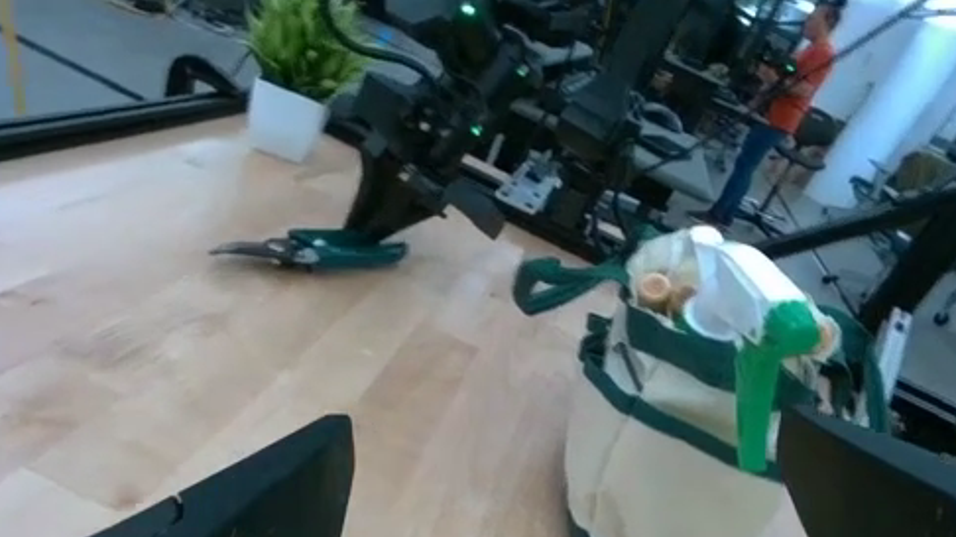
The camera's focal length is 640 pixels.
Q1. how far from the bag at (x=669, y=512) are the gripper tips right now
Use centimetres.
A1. 21.8 centimetres

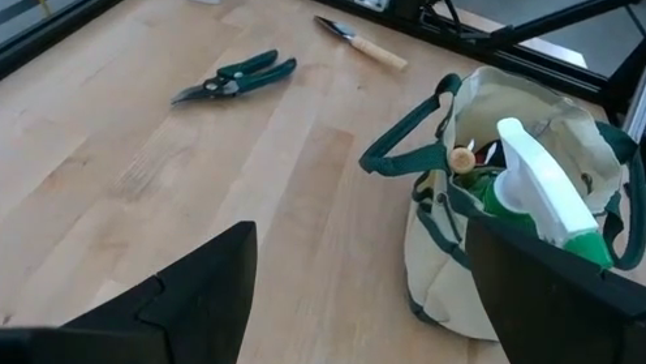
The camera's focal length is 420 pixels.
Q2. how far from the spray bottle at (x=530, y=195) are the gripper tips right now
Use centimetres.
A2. 14.0 centimetres

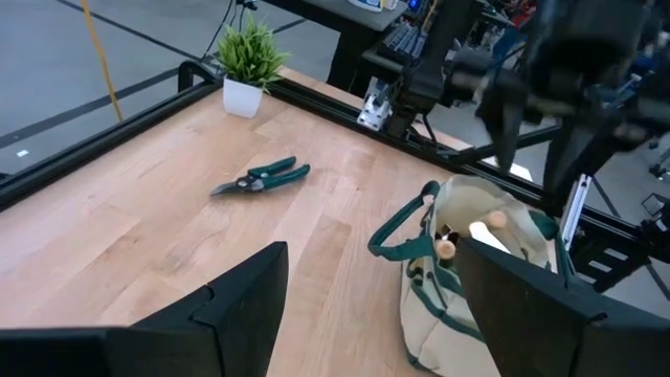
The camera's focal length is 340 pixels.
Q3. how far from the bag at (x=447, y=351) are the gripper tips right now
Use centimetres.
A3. 27.7 centimetres

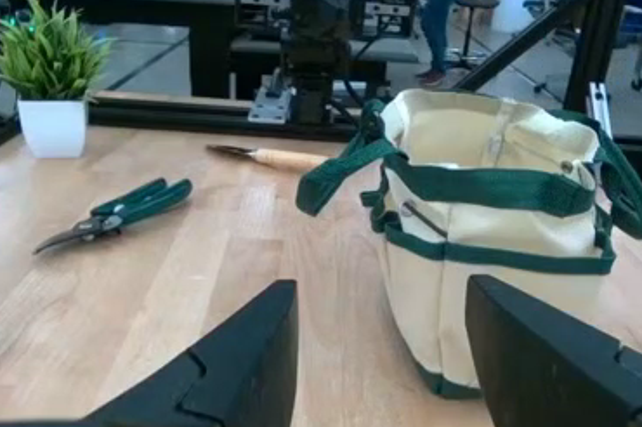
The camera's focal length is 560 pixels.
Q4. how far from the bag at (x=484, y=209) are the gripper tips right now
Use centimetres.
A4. 18.8 centimetres

